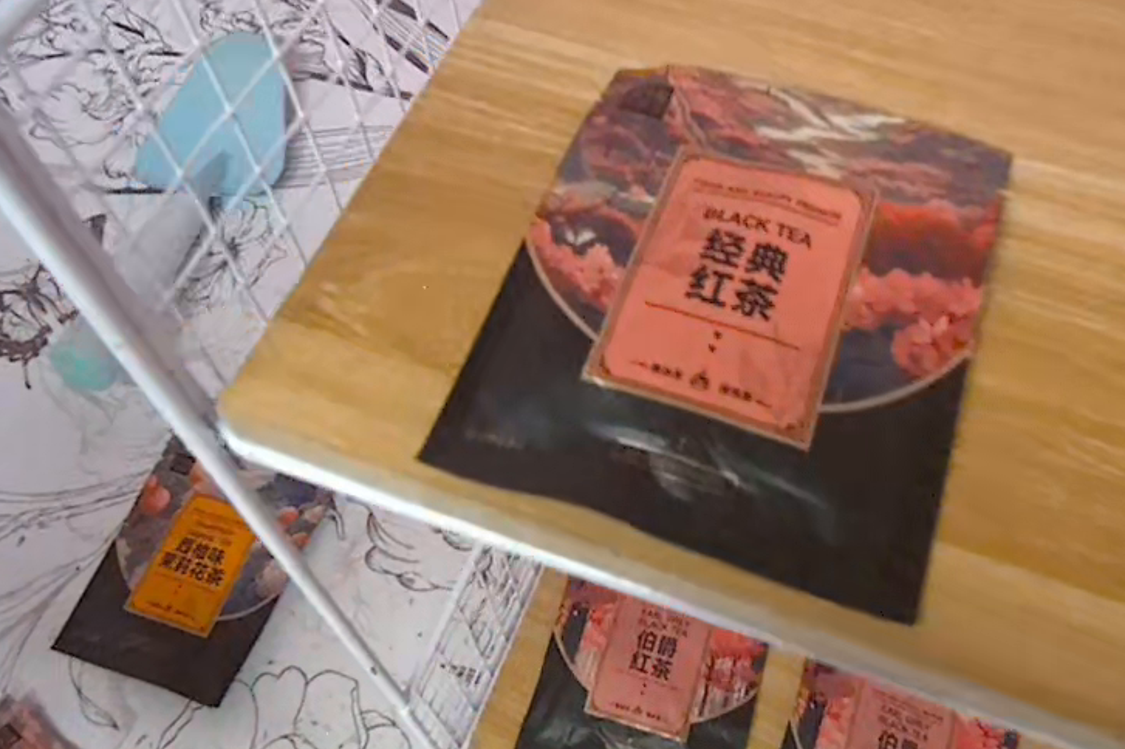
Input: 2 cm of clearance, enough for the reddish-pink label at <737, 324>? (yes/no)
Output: No
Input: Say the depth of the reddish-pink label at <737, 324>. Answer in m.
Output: 0.174 m
